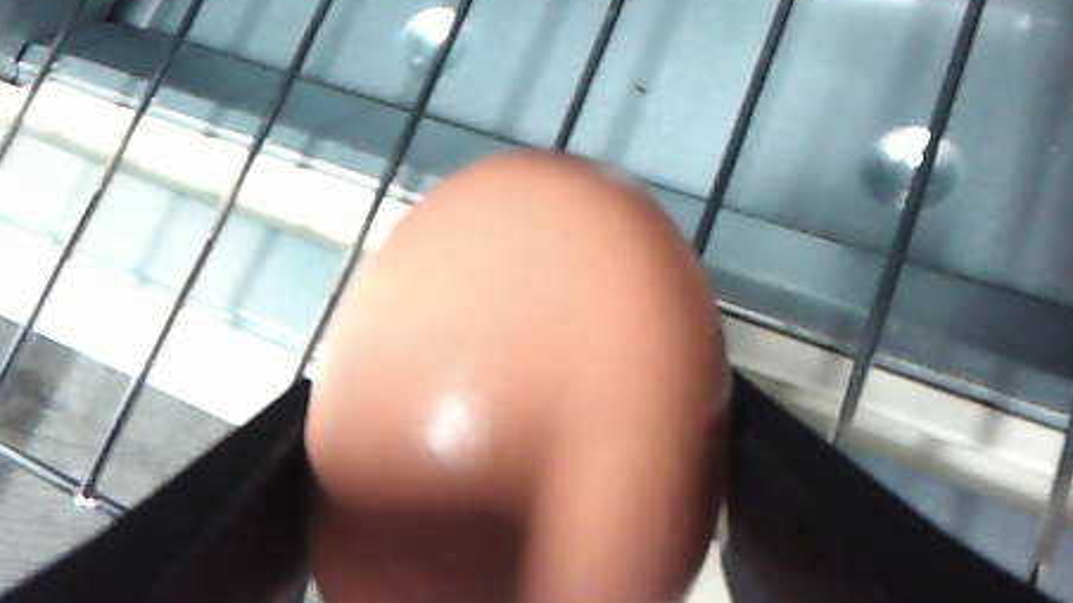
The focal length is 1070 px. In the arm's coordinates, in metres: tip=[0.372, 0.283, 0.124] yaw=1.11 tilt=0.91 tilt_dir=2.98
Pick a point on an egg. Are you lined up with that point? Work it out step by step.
Egg: at (518, 421)
Spot straight below the gripper: (521, 407)
Gap right in the image: about 0.010 m
Gap up in the image: about -0.009 m
Image right, in the arm's axes = (cos(yaw), sin(yaw)) = (cos(1.11), sin(1.11)) = (0.445, 0.896)
Image up, in the arm's axes = (-sin(yaw), cos(yaw)) = (-0.896, 0.445)
Move = gap right * image right + gap up * image up = 0.010 * (0.445, 0.896) + (-0.009) * (-0.896, 0.445) = (0.013, 0.005) m
New position = tip + move = (0.372, 0.283) + (0.013, 0.005) = (0.385, 0.288) m
Length of the move = sqrt(0.013^2 + 0.005^2) = 0.014 m
Lined up (within 0.02 m)? 0.014 < 0.02, so yes
